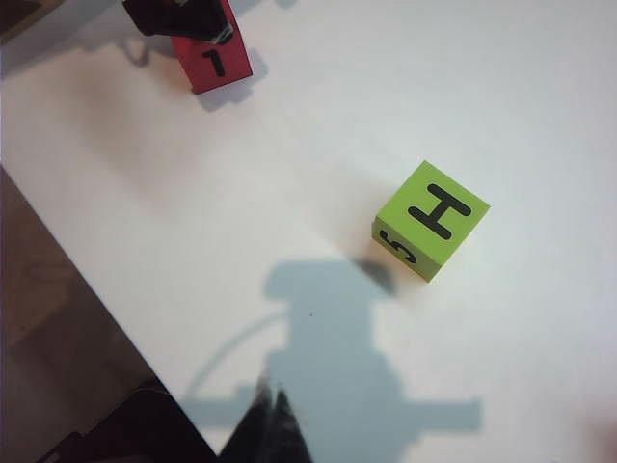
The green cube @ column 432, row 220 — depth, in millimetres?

273 mm

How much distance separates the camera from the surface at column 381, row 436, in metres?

0.282 m

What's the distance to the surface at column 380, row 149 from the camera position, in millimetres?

345 mm

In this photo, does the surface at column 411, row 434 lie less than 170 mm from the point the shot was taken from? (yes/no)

no

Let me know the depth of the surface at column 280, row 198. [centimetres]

33.8 cm

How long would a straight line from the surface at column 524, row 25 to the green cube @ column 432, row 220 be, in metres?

0.220 m

